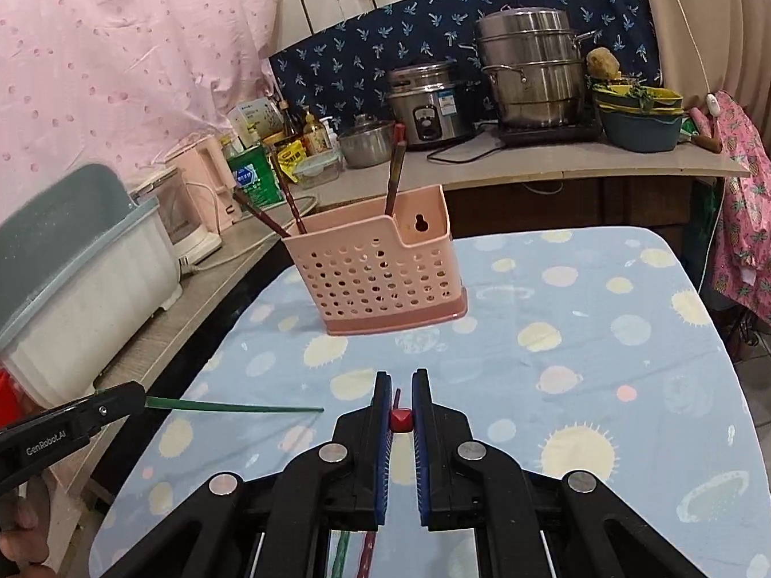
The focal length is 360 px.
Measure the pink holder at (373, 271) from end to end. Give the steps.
True size ~ 16.1 cm
Endpoints: (360, 201), (390, 331)
Size in pixels = sqrt((390 - 360)**2 + (331 - 201)**2) = 133 px
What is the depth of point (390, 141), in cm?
99.4
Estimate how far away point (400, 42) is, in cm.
101.7
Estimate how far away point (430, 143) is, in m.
0.972
